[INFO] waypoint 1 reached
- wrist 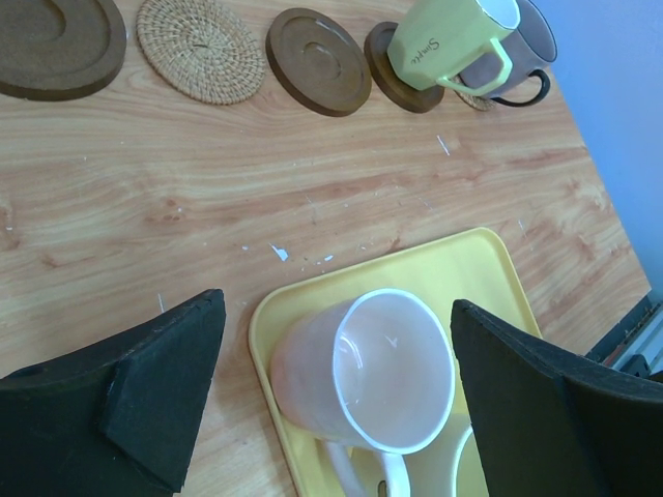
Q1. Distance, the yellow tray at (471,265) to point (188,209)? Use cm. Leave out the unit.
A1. 28.3

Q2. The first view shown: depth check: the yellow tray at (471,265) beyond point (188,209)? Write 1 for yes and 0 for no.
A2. 1

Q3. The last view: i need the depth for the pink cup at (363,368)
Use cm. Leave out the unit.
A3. 29.5

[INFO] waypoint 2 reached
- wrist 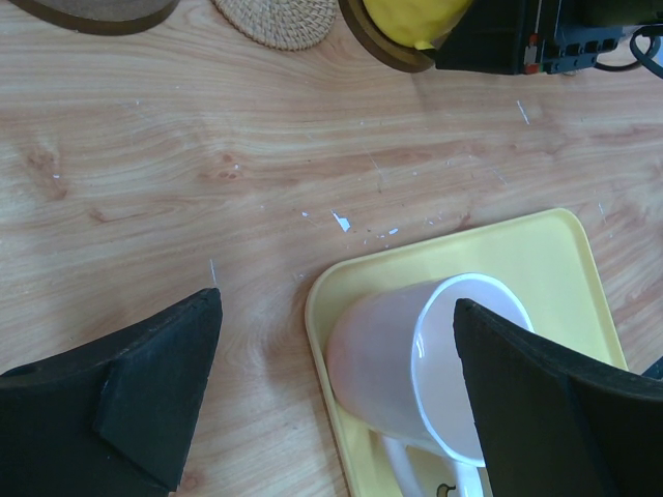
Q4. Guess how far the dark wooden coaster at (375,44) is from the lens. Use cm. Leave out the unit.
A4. 30.9

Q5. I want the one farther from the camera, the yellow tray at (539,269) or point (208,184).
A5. yellow tray at (539,269)

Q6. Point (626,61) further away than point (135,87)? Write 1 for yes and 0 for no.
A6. 1

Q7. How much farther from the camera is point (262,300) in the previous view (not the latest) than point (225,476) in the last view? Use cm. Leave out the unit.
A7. 6.5

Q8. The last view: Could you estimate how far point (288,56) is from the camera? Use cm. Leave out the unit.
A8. 27.8

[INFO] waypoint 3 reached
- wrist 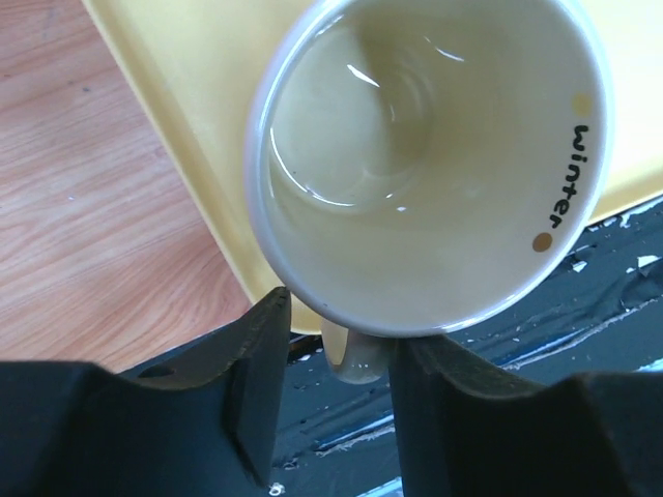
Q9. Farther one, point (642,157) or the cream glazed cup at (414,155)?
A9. point (642,157)

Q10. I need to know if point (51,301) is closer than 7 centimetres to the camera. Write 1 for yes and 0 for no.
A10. 0

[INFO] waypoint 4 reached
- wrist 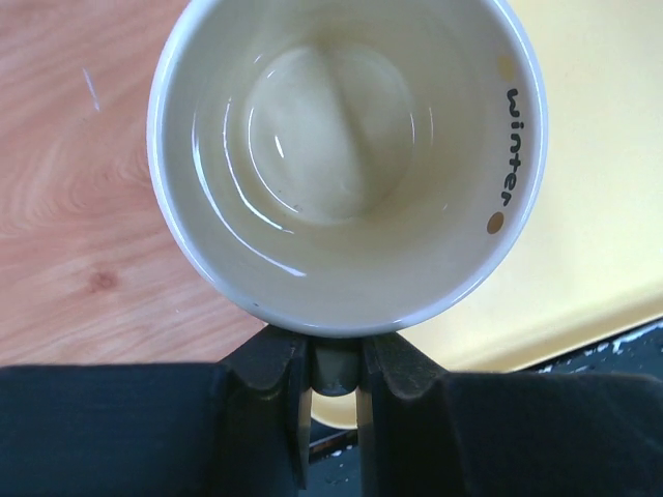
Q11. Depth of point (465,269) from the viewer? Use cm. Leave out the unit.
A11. 9.6

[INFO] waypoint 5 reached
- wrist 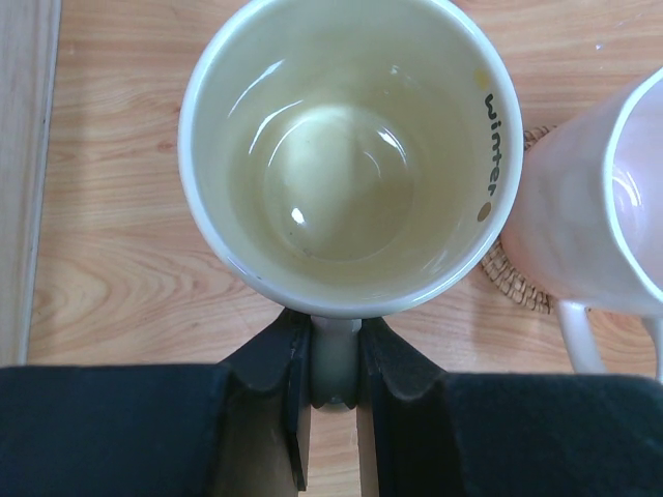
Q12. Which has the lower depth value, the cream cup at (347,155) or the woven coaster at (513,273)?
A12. cream cup

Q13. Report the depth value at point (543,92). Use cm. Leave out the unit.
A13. 21.9

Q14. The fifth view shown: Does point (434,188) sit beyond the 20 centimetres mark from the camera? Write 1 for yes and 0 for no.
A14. 0

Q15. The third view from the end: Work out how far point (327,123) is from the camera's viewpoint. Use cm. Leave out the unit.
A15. 15.7

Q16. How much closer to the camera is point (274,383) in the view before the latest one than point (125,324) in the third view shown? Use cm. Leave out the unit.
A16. 12.1

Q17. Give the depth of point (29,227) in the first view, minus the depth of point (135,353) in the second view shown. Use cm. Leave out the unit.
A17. 13.6

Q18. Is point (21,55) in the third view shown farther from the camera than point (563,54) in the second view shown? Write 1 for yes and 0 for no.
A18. 0

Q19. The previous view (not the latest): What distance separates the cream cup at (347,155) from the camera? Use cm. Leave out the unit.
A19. 15.7

